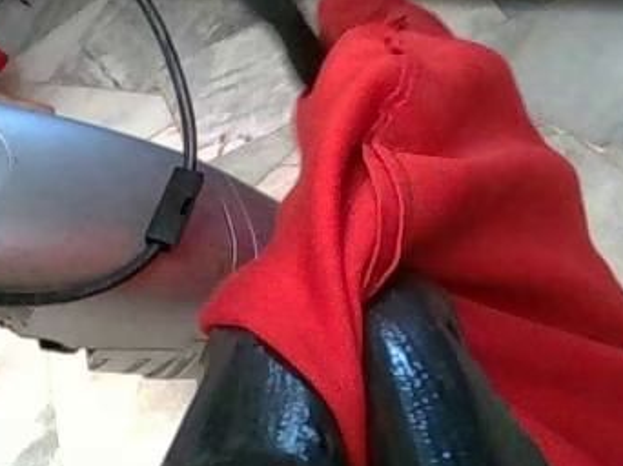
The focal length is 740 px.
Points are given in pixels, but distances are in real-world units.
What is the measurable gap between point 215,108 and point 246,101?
0.060 metres

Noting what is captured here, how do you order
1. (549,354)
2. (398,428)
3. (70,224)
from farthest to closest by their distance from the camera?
1. (70,224)
2. (549,354)
3. (398,428)

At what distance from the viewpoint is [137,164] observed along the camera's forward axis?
0.270 meters

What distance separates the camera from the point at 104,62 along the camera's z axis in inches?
61.88

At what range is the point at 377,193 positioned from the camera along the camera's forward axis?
8.0 centimetres

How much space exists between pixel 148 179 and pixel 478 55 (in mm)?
166

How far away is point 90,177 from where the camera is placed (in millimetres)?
254

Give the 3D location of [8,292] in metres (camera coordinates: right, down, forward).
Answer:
(-0.102, 0.020, 0.236)

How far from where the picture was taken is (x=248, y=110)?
1.232 meters

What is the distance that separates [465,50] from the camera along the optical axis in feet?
0.417

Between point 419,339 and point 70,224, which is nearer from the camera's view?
point 419,339

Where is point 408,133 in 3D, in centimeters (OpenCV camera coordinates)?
(1.2, -1.3, 9.7)

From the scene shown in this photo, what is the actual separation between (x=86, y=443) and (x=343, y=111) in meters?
0.980

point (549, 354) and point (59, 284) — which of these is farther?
point (59, 284)

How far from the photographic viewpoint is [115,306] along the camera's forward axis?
10.17 inches

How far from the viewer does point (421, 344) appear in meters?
0.065

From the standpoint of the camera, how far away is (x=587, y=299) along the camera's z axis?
5.15 inches

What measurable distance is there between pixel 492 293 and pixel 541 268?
12 mm

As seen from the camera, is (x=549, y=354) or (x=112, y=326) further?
(x=112, y=326)

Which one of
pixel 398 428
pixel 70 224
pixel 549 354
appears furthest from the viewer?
pixel 70 224

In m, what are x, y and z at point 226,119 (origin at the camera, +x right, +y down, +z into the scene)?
(-0.147, -0.194, 1.240)

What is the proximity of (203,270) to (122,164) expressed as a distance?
49mm

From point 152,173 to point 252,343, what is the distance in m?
0.217
